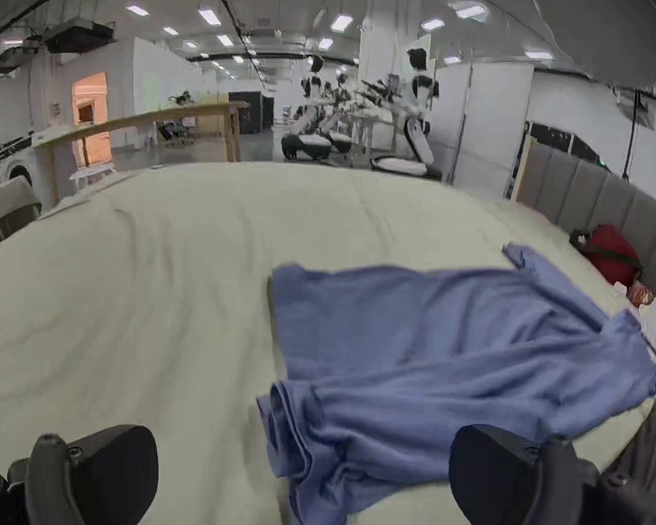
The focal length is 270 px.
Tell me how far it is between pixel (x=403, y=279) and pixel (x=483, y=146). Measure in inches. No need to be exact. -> 127 in
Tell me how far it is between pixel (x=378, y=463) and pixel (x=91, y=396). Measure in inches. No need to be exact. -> 9 in
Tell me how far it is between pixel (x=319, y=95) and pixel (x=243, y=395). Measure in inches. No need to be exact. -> 152 in
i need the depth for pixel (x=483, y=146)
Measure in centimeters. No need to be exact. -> 265 cm
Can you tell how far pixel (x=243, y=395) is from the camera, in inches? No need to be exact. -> 7 in
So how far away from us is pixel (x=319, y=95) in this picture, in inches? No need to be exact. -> 127 in
